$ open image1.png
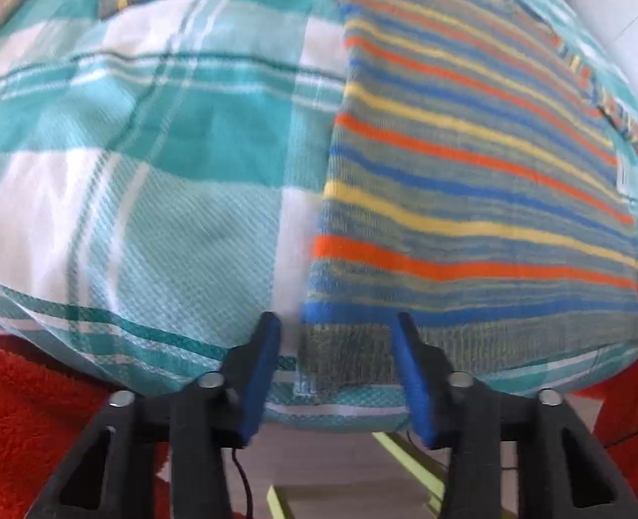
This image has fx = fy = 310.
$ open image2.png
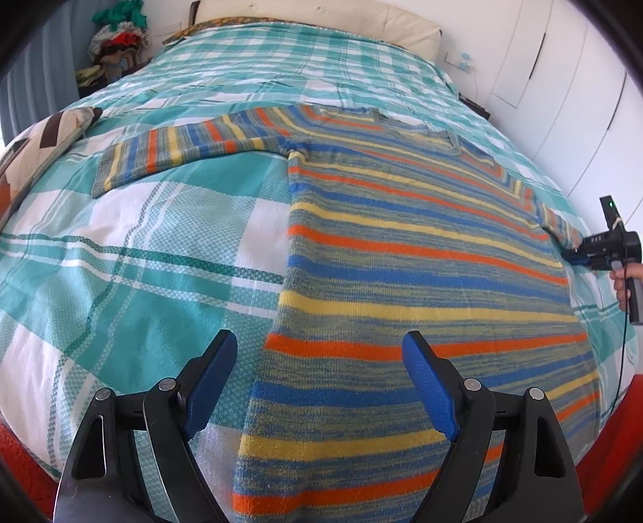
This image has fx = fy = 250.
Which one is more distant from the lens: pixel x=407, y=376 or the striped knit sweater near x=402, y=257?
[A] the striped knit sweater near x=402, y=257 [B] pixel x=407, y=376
[A] the striped knit sweater near x=402, y=257
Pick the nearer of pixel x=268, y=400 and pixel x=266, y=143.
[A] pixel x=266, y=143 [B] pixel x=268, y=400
[B] pixel x=268, y=400
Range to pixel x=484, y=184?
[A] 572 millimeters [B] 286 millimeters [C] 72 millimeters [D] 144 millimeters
[B] 286 millimeters
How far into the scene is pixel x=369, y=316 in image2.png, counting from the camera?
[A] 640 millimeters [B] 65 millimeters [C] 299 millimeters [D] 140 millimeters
[D] 140 millimeters
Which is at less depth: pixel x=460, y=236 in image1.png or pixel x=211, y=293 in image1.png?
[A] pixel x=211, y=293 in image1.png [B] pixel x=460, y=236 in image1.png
[A] pixel x=211, y=293 in image1.png
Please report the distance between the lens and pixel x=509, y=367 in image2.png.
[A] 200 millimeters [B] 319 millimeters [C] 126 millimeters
[C] 126 millimeters
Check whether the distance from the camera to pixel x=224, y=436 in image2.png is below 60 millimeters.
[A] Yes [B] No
[B] No
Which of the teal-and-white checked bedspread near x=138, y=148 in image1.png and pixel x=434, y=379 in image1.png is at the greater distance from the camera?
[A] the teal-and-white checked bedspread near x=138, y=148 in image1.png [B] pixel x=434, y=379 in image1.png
[A] the teal-and-white checked bedspread near x=138, y=148 in image1.png
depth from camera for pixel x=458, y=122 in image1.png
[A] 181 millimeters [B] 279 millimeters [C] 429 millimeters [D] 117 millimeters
[A] 181 millimeters
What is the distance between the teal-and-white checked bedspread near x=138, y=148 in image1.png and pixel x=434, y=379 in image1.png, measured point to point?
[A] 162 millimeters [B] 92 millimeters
[A] 162 millimeters
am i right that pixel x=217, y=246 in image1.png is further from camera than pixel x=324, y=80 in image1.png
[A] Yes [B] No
[B] No
